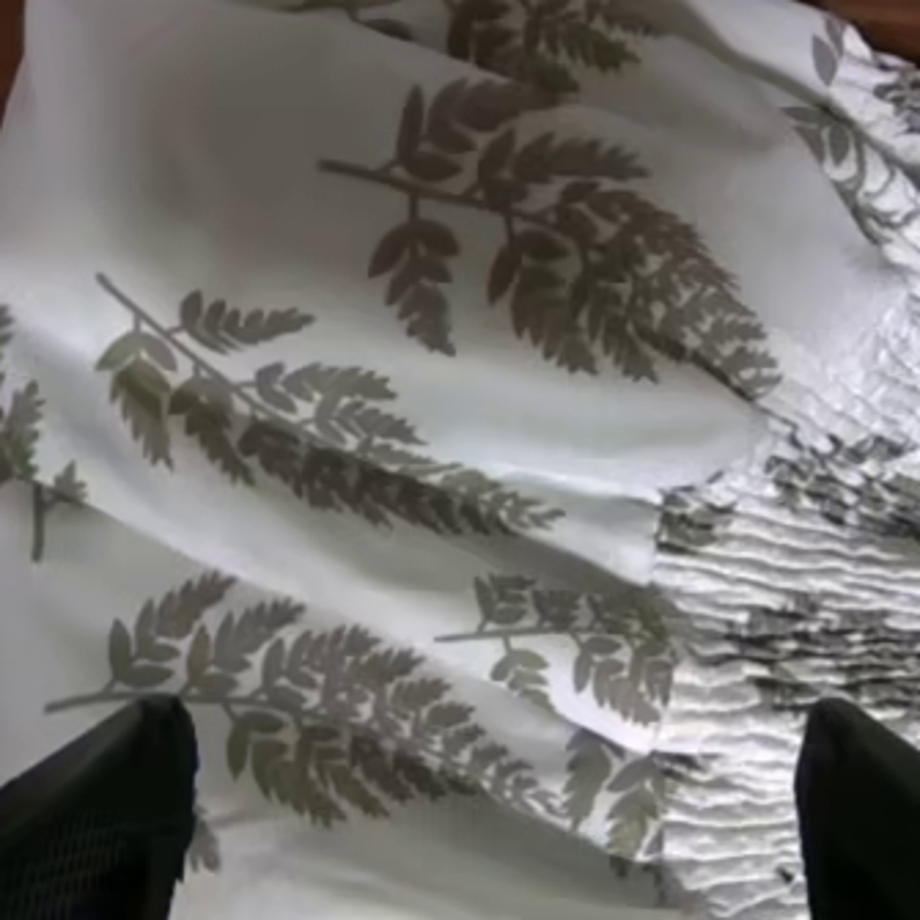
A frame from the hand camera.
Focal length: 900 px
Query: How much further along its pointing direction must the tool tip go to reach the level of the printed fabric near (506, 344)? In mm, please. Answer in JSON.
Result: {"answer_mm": 77}
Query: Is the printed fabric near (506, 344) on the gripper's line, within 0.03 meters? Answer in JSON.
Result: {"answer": true}
